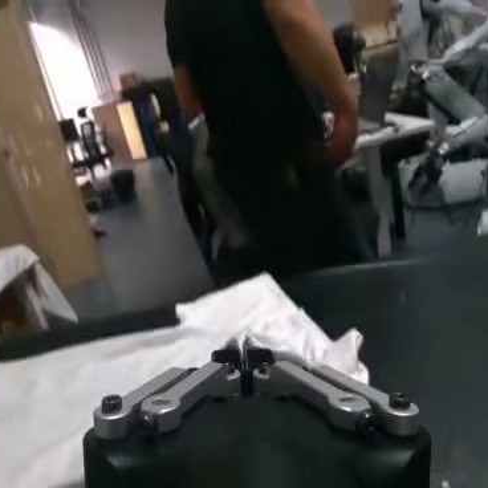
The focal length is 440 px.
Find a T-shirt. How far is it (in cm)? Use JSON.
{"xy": [263, 120], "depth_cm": 108.0}
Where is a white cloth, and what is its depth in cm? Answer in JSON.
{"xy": [7, 427], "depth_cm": 53.2}
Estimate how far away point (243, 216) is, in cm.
127.5
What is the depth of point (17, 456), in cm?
48.0
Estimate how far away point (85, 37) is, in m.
6.232
